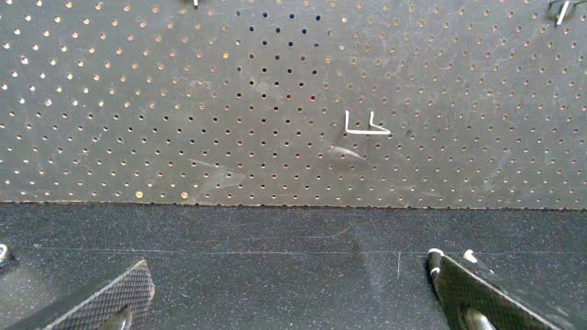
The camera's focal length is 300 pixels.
(1) Determine if the end effector, advanced 0.1m along its pointing direction, would still be short of the pegboard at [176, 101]. Yes or no?
Solution: yes
(2) how far forward along the gripper's pointing direction is the hook at [386, 132] relative to the finger tips
Answer in a sentence.
Solution: In the gripper's forward direction, the gap from the tips to the hook at [386, 132] measures 0.211m.
(3) How should I move, left or right, to get my gripper in line with the hook at [386, 132]? Answer in a sentence.
Solution: In the photo, the hook at [386, 132] is found to the right of the gripper.
(4) Please say whether the pegboard lies to the right of the robot's hand. Yes or no?
Solution: no
